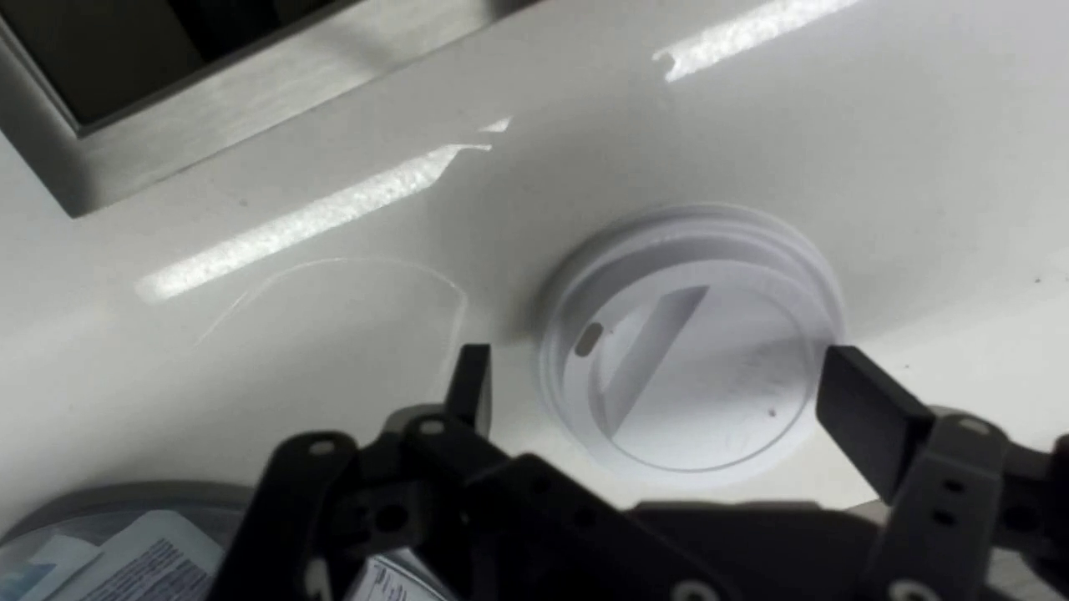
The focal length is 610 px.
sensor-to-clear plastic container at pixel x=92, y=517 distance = 20.1 cm
